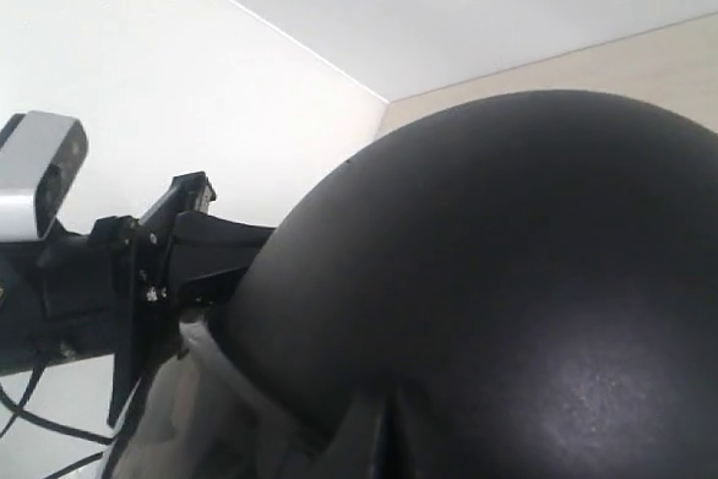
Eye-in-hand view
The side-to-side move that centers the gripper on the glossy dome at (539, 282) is 2.7 cm right.
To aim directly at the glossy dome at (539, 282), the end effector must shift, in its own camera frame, up.
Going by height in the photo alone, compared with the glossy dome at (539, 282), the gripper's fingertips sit lower.
